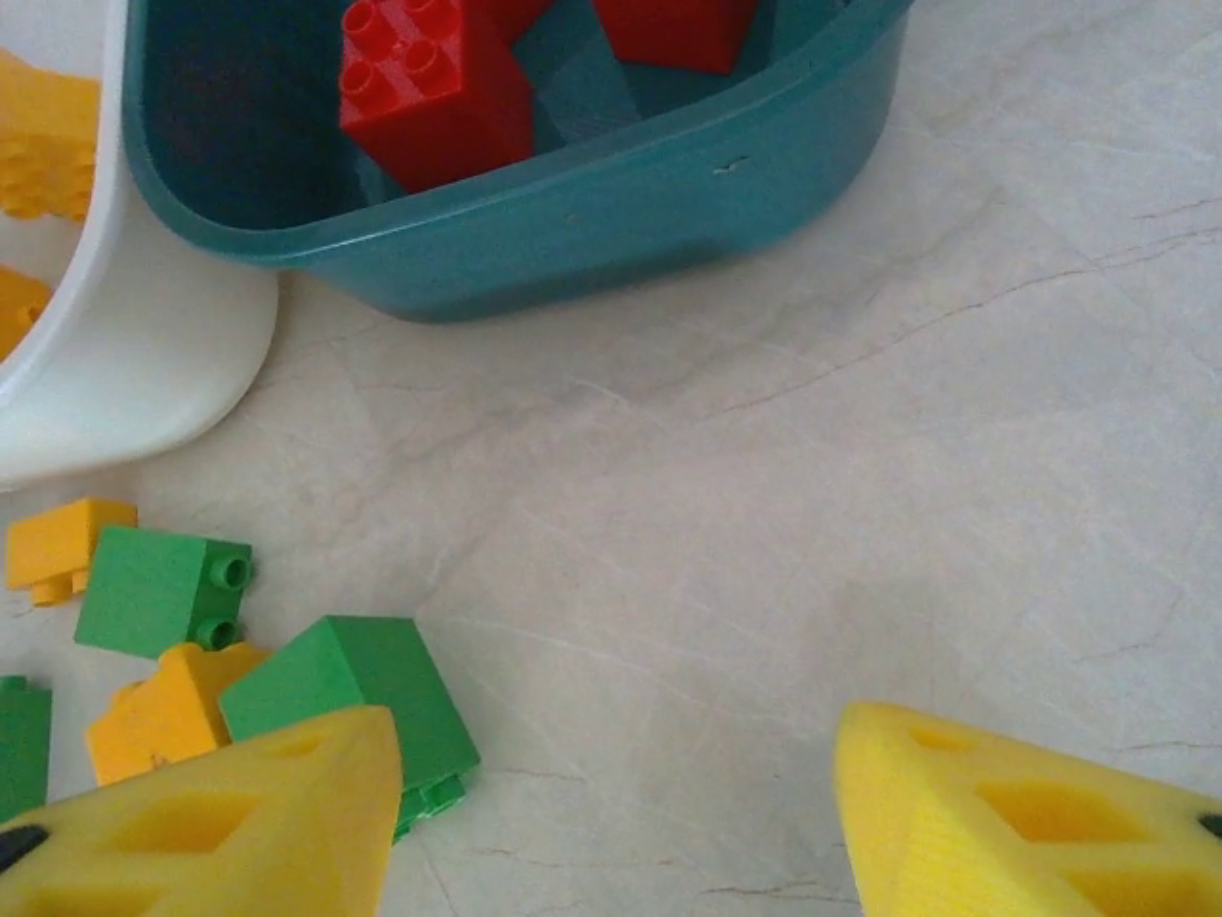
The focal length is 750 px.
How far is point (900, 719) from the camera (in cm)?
8.2
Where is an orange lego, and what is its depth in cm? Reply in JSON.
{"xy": [52, 545], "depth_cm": 20.5}
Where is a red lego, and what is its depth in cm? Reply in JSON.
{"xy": [434, 90], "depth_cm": 16.3}
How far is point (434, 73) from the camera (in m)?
0.162
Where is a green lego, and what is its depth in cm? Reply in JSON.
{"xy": [163, 591], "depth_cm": 18.9}
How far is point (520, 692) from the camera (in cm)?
16.8
